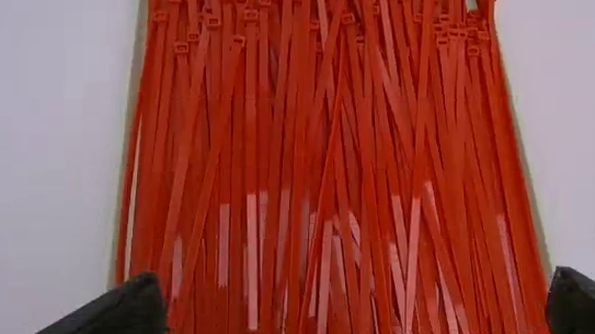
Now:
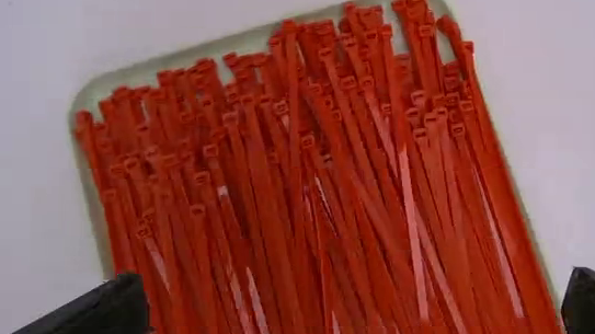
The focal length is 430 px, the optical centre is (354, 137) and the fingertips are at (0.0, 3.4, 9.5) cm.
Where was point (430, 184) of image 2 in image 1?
[442, 82]
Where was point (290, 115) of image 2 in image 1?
out of view
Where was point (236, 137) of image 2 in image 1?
[288, 0]
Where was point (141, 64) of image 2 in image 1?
out of view
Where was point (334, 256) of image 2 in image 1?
[346, 116]
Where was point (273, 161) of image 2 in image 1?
[314, 27]
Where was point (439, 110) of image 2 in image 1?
[461, 31]
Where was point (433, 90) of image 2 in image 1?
[457, 19]
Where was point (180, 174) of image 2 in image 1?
[232, 10]
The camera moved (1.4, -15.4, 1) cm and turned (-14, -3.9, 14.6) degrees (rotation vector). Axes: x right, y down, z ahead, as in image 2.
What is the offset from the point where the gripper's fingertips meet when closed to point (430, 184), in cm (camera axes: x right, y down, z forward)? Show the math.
Match in image 1: (442, 82)
Lens distortion: small
Without the rotation = (442, 82) rotated by (14, 3.9, -14.6) degrees = (448, -58)
Parallax in y = -58 - 184 = -242 px
Pixels from centre = -58 - 137 = -195 px
Depth = (focal length × move down - pixels from centre × move ahead) / parallax = (430 × (-15.4) - (-195) × 1) / (-242) = (-6622 - (-195)) / (-242) = -6427 / (-242) = 26.6 cm
Right of the camera = (x - centre x) × depth / focal length = (430 - 354) × 26.6 / 430 = 4.7 cm
Down from the camera = (y - centre y) × depth / focal length = (184 - 137) × 26.6 / 430 = 2.9 cm
From the fingertips = (right, down, depth) - fingertips = (4.7, 2.9, 26.6) - (0.0, 3.4, 9.5) = (4.7, -0.5, 17.1) cm
If I closed now, would that point be between the fingertips? no
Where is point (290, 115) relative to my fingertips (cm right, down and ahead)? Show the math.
Match in image 1: out of view, so can't triangulate
Depth by eye ≈ 26.7 cm
Right of the camera = (x - centre x) × depth / focal length = (290 - 354) × 26.7 / 430 = -4.0 cm
Down from the camera = (y - centre y) × depth / focal length = (115 - 137) × 26.7 / 430 = -1.4 cm
From the fingertips = (right, down, depth) - fingertips = (-4.0, -1.4, 26.7) - (0.0, 3.4, 9.5) = (-4.0, -4.8, 17.2) cm
If I closed now, would that point be between the fingertips? no
